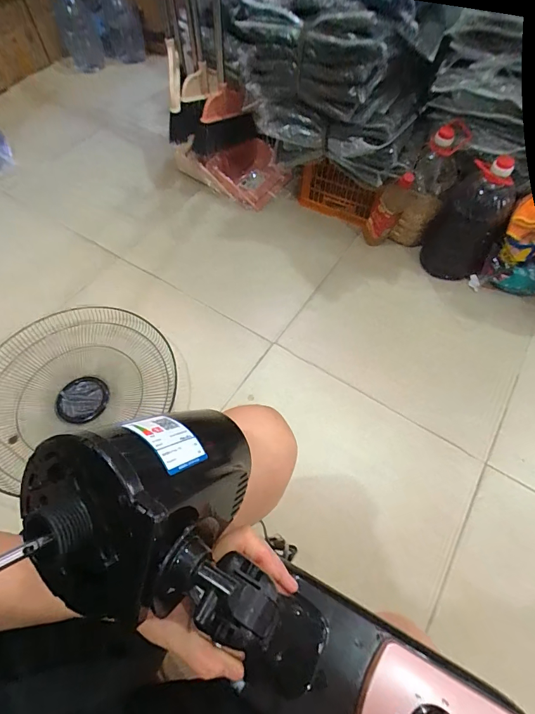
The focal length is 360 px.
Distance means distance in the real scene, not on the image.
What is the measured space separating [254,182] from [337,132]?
0.430m

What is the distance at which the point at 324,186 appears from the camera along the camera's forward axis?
122.0 cm

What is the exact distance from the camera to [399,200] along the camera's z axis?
3.433 feet

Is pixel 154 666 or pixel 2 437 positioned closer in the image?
pixel 154 666

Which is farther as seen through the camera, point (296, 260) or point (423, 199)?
point (296, 260)

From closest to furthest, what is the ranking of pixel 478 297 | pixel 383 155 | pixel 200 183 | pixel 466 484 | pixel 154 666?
1. pixel 154 666
2. pixel 466 484
3. pixel 383 155
4. pixel 478 297
5. pixel 200 183

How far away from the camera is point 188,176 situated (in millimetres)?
1346

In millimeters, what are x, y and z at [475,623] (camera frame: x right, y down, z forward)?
(408, 524, 712)

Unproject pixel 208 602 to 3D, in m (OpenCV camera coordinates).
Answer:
(-0.034, 0.140, 0.207)

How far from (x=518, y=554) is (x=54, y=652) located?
0.882m

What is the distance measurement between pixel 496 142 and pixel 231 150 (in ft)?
2.803

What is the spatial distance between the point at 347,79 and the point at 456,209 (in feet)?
1.501

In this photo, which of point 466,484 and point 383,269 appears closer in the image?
point 466,484

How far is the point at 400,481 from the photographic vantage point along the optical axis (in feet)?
2.715

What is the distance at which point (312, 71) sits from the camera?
1.021 m

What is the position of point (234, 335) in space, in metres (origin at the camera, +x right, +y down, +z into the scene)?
(-0.096, -0.064, 1.066)

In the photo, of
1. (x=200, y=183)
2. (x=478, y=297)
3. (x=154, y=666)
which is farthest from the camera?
(x=200, y=183)

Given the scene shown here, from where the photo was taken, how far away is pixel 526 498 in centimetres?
82.6

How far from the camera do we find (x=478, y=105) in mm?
1024

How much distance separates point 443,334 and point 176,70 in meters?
1.340

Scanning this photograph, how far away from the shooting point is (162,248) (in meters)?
1.285

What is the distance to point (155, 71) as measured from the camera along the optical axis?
5.233 ft

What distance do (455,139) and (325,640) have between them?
3.882 ft
